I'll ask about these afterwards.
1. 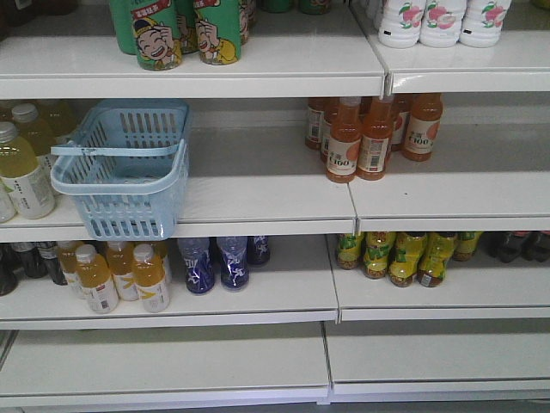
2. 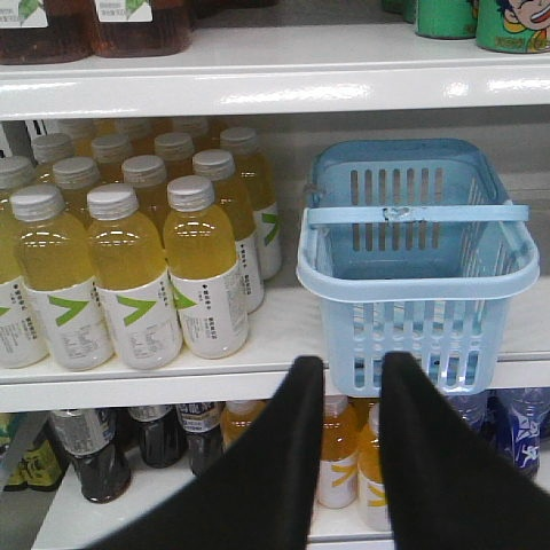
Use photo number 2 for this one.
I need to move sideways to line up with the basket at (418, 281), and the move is 2.2 inches right.
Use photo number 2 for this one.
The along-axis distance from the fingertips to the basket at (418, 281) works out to 11.4 inches.
